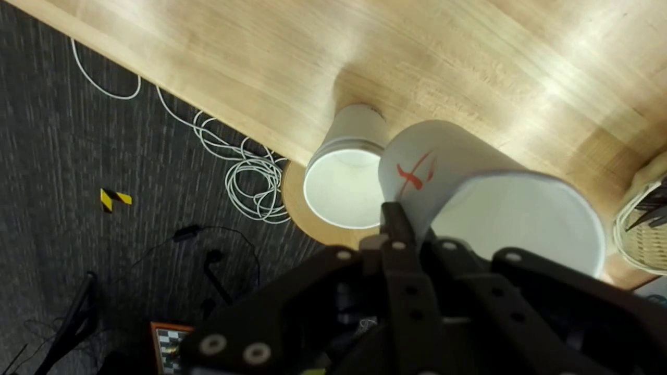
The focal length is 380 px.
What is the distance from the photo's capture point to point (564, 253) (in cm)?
16.0

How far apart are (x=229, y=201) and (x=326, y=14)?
1.48 metres

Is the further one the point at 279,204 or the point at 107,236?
the point at 107,236

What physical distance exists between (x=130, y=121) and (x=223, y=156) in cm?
39.2

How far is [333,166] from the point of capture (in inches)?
12.52

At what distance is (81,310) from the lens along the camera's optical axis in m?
2.21

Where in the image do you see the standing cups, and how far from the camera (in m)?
(346, 188), 0.324 m

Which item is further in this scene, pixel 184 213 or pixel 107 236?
pixel 107 236

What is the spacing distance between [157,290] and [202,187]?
866mm

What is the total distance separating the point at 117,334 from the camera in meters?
2.49

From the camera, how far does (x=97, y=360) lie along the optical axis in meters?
2.73

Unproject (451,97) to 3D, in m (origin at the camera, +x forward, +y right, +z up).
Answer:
(0.361, 0.111, 0.086)

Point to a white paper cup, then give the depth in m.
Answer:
(448, 157), 0.159 m

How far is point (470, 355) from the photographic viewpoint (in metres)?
0.08

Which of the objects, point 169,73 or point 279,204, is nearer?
point 169,73

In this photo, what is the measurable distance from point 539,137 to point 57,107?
5.869ft

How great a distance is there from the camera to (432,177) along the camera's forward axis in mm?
152

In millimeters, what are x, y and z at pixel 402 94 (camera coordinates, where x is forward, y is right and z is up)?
(365, 65, 90)

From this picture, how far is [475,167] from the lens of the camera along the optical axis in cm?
14.2
